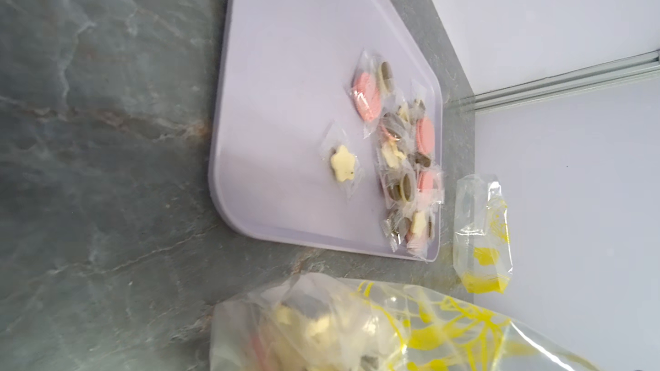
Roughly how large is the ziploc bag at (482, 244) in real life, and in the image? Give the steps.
Real size ≈ 18.9 cm
Opposite edges: (482, 176), (482, 292)
Apparent size = 292 − 176 = 116 px
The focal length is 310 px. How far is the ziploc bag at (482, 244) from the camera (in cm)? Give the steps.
Distance from the camera = focal length × real size / apparent size = 310 × 18.9 / 116 = 50.5 cm
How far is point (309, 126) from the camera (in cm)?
24.8
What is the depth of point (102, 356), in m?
0.137
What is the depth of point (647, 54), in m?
0.624
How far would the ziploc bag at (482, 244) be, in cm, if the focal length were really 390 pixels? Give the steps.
Distance from the camera = focal length × real size / apparent size = 390 × 18.9 / 116 = 63.5 cm
